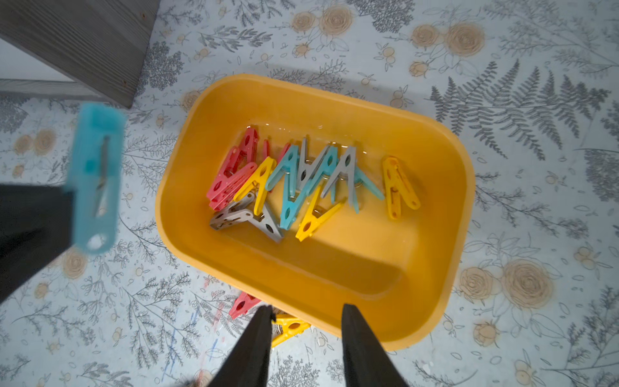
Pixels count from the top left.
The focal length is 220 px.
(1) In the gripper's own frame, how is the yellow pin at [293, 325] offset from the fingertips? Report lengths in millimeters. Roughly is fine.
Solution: 14 mm left / 116 mm down / 74 mm forward
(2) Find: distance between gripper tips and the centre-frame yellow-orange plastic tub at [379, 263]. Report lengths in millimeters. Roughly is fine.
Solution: about 141 mm
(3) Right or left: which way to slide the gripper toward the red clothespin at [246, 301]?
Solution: left
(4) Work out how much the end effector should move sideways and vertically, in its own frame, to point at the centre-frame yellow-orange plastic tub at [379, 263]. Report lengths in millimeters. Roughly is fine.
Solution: 71 mm right / 66 mm down
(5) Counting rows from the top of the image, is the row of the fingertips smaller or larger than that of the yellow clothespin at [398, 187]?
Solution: larger
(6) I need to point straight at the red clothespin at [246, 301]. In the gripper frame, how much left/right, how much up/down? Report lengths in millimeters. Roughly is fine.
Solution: 62 mm left / 102 mm down
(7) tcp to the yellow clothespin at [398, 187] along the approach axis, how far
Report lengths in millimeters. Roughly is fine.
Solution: about 123 mm
